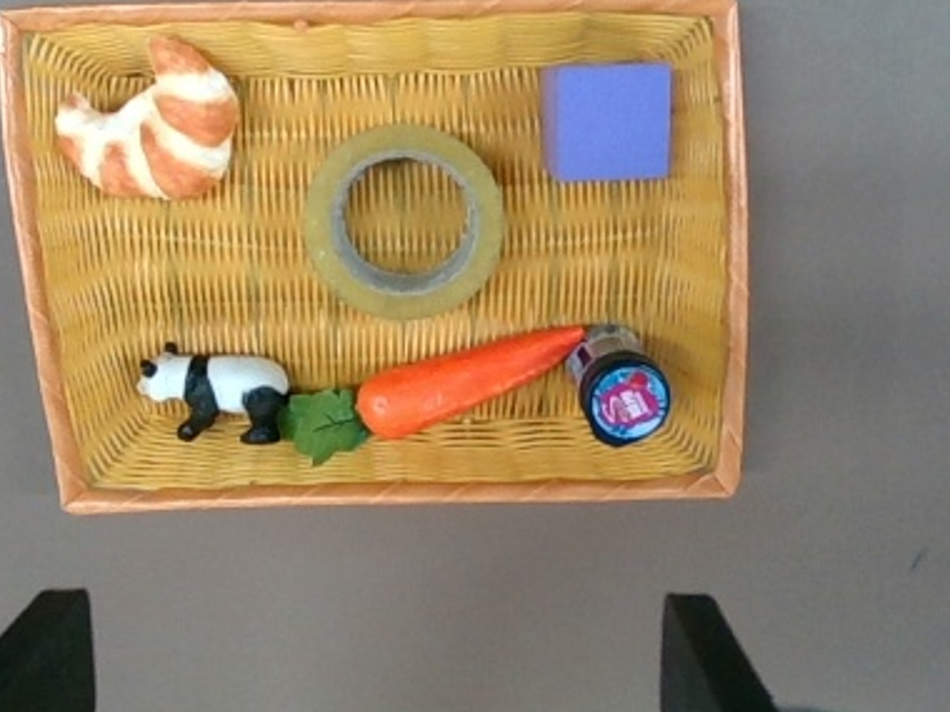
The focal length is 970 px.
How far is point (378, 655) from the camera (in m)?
0.654
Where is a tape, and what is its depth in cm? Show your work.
Pixel: (388, 293)
Edges: (306, 222), (503, 222)
Size in the image = 503 - 306 = 197 px
Real size ~ 11.1 cm
Distance = focal length * real size / size in the image = 970 * 11.1 / 197 = 54.7 cm
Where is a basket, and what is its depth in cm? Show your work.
Pixel: (126, 276)
Edges: (21, 260), (746, 242)
Size in the image = sqrt((746 - 21)**2 + (260 - 242)**2) = 725 px
Real size ~ 40.1 cm
Distance = focal length * real size / size in the image = 970 * 40.1 / 725 = 53.7 cm
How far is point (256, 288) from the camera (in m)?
0.602
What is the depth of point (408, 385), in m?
0.584
